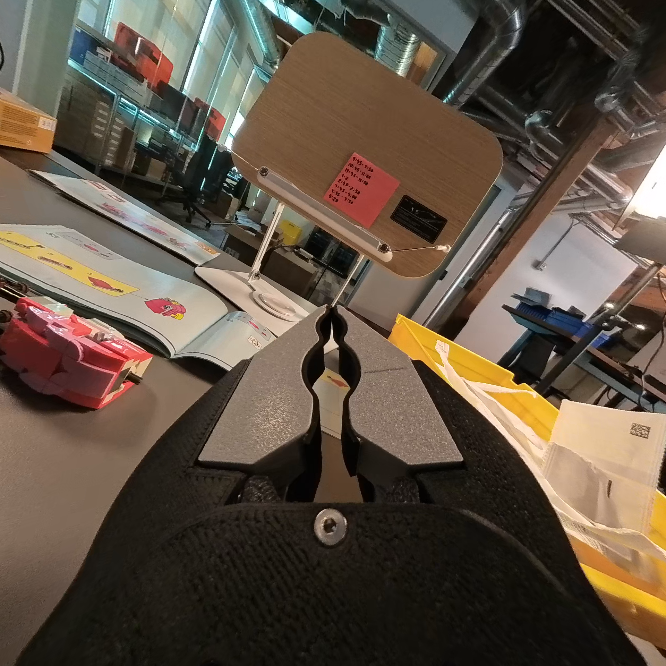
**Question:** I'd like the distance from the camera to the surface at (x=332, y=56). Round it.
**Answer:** 39cm

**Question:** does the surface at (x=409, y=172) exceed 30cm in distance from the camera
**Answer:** Yes

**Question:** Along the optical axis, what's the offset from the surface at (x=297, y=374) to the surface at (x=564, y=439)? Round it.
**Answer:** 20cm

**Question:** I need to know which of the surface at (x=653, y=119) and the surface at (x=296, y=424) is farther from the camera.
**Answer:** The surface at (x=653, y=119)

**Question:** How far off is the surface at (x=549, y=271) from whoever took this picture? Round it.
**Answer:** 454cm

